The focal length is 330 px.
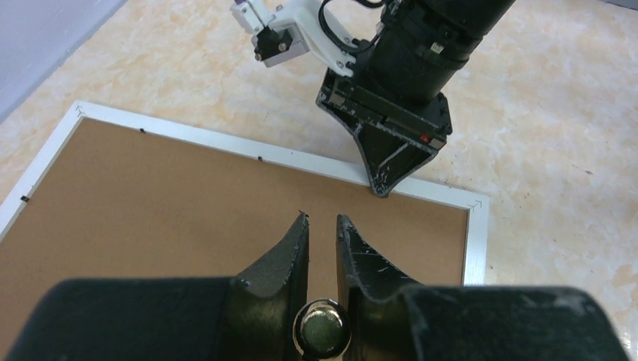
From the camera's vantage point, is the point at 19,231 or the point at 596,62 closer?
the point at 19,231

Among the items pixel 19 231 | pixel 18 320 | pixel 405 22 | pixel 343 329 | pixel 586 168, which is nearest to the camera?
pixel 343 329

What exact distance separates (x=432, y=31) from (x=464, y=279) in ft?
0.713

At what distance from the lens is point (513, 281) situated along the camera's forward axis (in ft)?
0.981

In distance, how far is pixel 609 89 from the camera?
15.30 inches

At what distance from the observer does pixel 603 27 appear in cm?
43.0

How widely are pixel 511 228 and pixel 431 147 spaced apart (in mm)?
148

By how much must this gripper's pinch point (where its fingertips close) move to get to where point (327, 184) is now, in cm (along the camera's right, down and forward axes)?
(0.3, -1.5, 18.8)

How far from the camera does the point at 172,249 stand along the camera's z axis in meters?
0.309

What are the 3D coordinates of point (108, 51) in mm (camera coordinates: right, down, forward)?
(-277, -165, 412)

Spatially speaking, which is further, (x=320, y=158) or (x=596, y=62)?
(x=596, y=62)

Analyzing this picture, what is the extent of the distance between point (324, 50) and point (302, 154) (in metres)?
0.146

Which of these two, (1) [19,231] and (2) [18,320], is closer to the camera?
(2) [18,320]

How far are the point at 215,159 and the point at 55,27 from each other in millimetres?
273

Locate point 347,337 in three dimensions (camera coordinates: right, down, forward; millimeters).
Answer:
(6, 38, 78)

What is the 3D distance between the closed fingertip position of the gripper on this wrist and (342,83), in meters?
0.113

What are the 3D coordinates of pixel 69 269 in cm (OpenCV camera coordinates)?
(-23.8, 8.3, 30.0)

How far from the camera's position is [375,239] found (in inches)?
12.38

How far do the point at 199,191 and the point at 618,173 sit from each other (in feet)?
1.454

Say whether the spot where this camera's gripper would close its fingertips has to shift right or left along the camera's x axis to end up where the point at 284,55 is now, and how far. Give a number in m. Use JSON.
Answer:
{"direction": "left", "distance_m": 0.029}

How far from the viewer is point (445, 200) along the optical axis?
330 millimetres

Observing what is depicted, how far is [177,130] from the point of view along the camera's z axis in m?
0.362

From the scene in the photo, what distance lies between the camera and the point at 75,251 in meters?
0.307

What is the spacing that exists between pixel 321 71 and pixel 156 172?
22.2cm

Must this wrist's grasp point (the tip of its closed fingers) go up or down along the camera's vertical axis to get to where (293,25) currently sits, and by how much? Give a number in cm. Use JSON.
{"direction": "up", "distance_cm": 12.3}

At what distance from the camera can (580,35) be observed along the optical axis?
42.4 cm

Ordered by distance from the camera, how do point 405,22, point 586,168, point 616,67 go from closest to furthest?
point 405,22 → point 586,168 → point 616,67
